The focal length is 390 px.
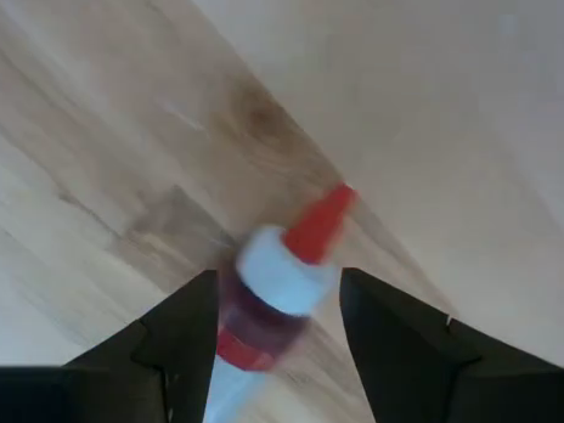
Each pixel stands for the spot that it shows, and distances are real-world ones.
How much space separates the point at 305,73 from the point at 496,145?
0.06m

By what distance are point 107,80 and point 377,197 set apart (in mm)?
96

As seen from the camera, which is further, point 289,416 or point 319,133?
point 289,416

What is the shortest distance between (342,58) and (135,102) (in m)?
0.07

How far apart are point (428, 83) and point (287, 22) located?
1.81 inches

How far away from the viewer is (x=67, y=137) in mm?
130

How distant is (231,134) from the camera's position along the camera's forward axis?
0.422 feet

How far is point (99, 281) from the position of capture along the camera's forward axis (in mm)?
150

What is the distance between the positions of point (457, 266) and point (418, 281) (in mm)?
14

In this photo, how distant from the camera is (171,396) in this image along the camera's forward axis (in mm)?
60

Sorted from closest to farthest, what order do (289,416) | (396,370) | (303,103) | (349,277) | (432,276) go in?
(396,370)
(349,277)
(303,103)
(432,276)
(289,416)

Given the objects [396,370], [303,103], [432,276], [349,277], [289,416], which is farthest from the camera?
[289,416]

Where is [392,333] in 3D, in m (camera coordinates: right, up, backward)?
(0.021, -0.024, -0.078)

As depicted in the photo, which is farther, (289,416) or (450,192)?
(289,416)

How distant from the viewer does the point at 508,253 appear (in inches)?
5.60

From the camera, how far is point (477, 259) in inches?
5.64

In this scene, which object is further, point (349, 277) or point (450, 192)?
point (450, 192)

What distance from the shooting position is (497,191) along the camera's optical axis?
0.13 metres

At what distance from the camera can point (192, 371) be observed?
0.07 m

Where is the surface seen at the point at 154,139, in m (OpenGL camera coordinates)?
(-0.043, 0.024, -0.130)

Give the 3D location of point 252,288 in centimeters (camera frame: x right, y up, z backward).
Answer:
(-1.0, -2.5, -12.6)

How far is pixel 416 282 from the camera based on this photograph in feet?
0.48

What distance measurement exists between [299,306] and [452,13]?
0.317ft
